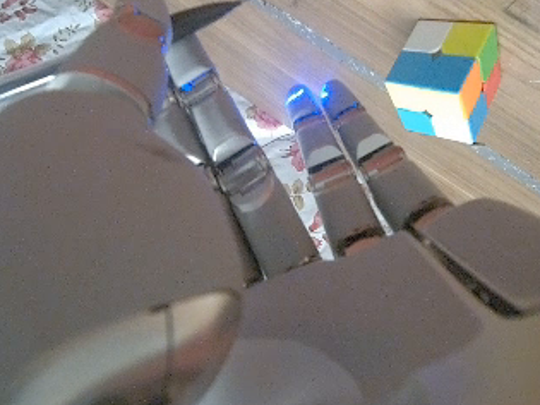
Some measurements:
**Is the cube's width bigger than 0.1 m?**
Nope

